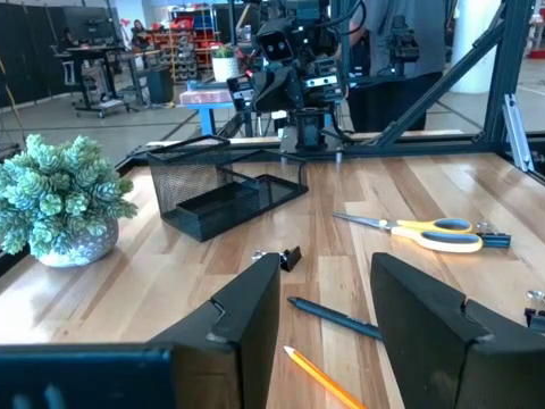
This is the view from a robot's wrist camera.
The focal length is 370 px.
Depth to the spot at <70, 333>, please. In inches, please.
About 13.5 inches.
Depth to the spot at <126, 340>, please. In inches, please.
About 13.0 inches.
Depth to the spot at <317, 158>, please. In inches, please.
About 28.3 inches.
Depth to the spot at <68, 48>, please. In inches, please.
About 180.7 inches.
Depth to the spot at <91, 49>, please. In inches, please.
About 180.8 inches.
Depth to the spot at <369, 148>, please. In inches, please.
About 28.3 inches.
